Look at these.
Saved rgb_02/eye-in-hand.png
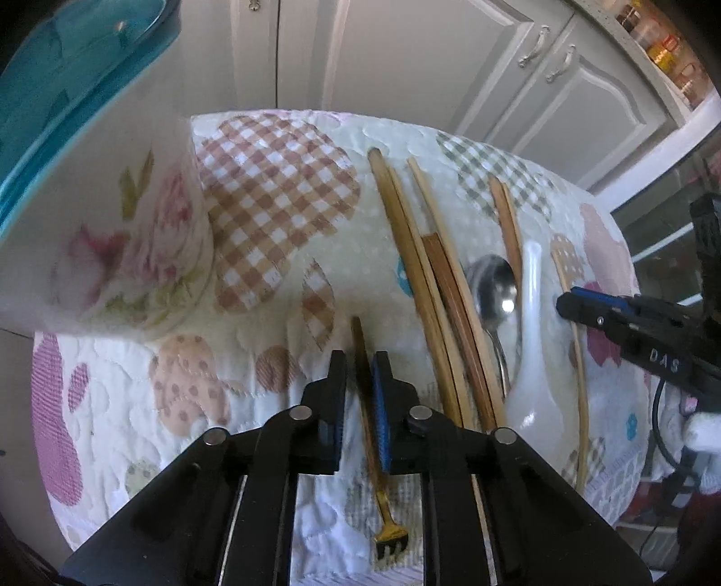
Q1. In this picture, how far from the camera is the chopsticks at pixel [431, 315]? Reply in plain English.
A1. From the viewpoint of this photo, the chopsticks at pixel [431, 315] are 13.9 cm away.

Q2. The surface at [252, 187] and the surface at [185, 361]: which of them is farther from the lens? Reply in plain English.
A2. Of the surface at [252, 187] and the surface at [185, 361], the one sitting further away is the surface at [252, 187].

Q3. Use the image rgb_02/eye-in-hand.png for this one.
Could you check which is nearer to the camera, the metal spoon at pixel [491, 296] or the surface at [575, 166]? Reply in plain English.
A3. In the comparison between the metal spoon at pixel [491, 296] and the surface at [575, 166], the closer to the camera is the metal spoon at pixel [491, 296].

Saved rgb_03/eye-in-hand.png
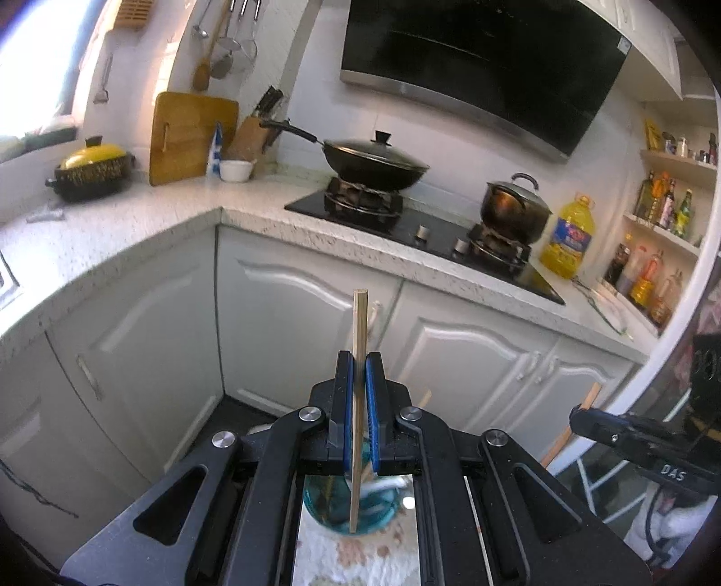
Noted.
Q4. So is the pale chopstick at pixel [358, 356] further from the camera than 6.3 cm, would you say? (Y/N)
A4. Y.

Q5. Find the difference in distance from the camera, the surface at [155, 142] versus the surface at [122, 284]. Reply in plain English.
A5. Subtracting the depth of the surface at [122, 284] from that of the surface at [155, 142] gives 18.9 cm.

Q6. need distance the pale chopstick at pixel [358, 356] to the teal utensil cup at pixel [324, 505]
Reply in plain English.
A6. Measured point to point, the pale chopstick at pixel [358, 356] and the teal utensil cup at pixel [324, 505] are 26.0 cm apart.

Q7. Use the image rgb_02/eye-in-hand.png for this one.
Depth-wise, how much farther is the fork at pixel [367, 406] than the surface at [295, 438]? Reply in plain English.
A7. With the surface at [295, 438] set to zero depth, the fork at pixel [367, 406] sits at 5.5 cm.

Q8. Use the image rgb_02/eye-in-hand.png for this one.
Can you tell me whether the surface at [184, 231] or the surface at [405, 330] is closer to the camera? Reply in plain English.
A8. Weighing the surface at [184, 231] against the surface at [405, 330] for camera distance, the nearer is the surface at [184, 231].

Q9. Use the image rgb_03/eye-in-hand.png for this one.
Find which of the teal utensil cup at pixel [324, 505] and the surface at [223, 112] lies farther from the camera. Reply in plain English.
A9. As for the teal utensil cup at pixel [324, 505] and the surface at [223, 112], the farther away is the surface at [223, 112].

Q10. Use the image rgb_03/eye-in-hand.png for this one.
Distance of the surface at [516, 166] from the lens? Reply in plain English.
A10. The camera depth at the surface at [516, 166] is 87.7 cm.

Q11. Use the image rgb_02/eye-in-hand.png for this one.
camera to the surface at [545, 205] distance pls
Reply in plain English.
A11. The z-distance from the camera to the surface at [545, 205] is 19.5 cm.

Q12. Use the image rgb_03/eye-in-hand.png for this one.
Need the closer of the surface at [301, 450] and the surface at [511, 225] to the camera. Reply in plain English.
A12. Looking at the surface at [301, 450] and the surface at [511, 225], the camera sits closer to the surface at [301, 450].

